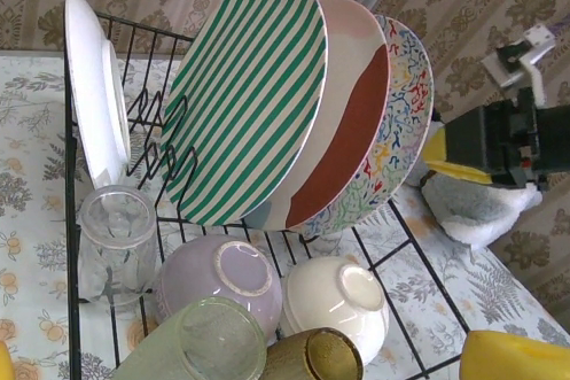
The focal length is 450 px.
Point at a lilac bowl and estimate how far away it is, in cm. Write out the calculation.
Position in the image: (215, 264)
Edge pixels: (158, 273), (281, 293)
Apparent size = sqrt((281 - 158)^2 + (293 - 273)^2) = 125 px
Real size ≈ 10.3 cm
Distance = focal length * real size / apparent size = 450 * 10.3 / 125 = 37.1 cm
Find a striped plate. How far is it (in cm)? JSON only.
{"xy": [250, 77], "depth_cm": 41.8}
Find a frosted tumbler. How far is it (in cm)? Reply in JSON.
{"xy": [196, 365], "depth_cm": 24.0}
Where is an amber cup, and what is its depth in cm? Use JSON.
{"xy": [314, 370], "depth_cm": 31.0}
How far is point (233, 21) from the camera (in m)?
0.46
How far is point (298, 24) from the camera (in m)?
0.38
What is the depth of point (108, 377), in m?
0.35
